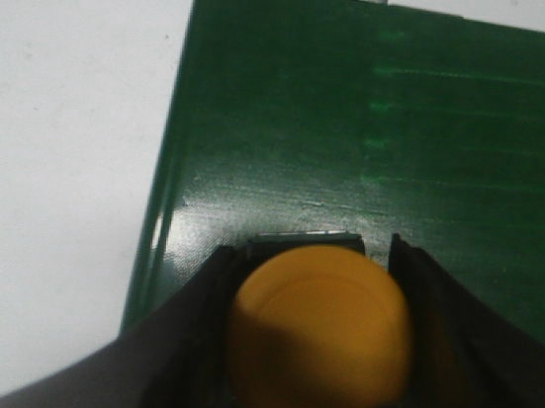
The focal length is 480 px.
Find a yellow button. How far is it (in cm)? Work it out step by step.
Location: (319, 352)
Endpoints: (227, 336), (411, 336)
Apparent span = 411 - 227 = 184 px
Actual span ≈ 3.9 cm
Depth = focal length · actual span / apparent span = 480 · 3.9 / 184 = 10.2 cm
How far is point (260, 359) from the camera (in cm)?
9.7
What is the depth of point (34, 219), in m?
0.239
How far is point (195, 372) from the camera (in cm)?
8.0
